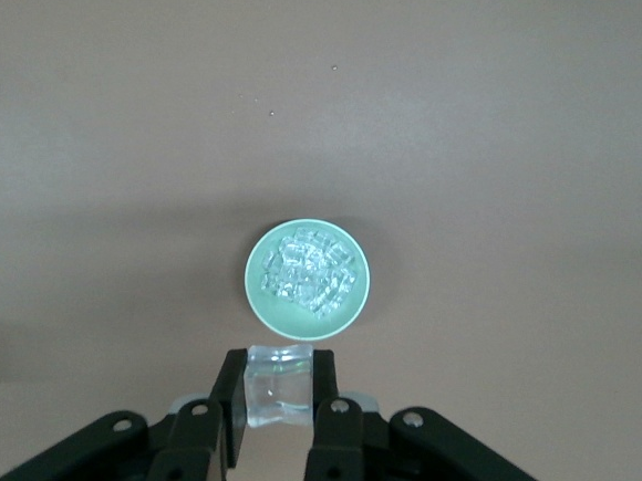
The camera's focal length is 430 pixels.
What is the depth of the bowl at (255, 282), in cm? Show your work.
Physical size ≈ 13.5 cm
Opposite edges: (245, 279), (369, 279)
Apparent size = 369 - 245 = 124 px
Distance from the camera = focal length · physical size / apparent size = 430 · 13.5 / 124 = 46.8 cm
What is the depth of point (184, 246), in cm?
51.0
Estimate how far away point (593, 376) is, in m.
0.522
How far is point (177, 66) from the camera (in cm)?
48.4
